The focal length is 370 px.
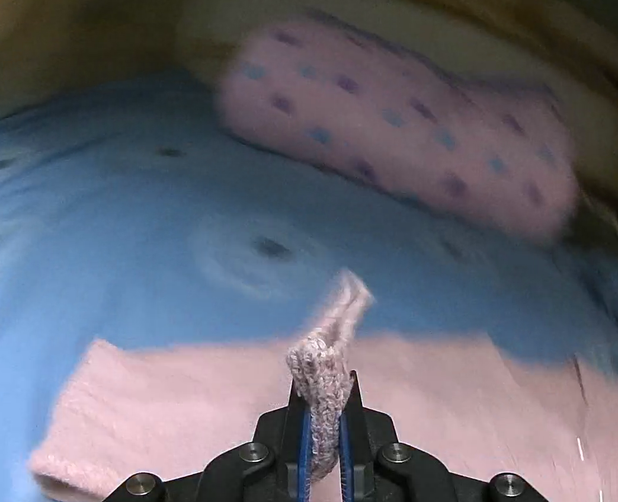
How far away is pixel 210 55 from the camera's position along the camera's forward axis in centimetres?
125.3

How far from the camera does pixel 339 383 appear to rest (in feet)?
0.340

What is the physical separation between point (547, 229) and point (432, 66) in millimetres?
489

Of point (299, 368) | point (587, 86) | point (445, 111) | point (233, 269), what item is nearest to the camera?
point (299, 368)

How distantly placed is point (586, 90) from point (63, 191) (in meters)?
1.599

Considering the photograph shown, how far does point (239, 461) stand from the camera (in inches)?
2.83

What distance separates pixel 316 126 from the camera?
744mm

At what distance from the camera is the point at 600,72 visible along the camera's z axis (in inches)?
34.91

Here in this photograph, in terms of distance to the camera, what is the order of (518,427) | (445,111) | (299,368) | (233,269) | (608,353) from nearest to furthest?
(299,368) < (518,427) < (233,269) < (608,353) < (445,111)

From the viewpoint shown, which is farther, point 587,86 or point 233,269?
point 587,86

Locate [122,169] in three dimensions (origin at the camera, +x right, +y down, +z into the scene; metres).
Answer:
(-0.302, -0.138, 0.528)

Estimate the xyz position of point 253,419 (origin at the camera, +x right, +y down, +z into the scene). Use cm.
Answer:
(-3.8, 11.2, 22.4)

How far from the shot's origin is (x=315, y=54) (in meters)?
0.723

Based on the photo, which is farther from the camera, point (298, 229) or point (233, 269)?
point (298, 229)

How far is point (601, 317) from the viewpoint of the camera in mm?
570

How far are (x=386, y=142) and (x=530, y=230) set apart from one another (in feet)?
1.284

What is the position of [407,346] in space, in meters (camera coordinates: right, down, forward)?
(0.091, 0.087, 0.318)

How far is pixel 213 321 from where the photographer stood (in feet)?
0.982

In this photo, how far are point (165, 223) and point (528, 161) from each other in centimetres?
71.4

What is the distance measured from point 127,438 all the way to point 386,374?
202 millimetres

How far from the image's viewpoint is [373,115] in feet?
2.345

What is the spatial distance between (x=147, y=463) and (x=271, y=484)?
5.90 inches

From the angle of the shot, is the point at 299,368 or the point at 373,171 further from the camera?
the point at 373,171
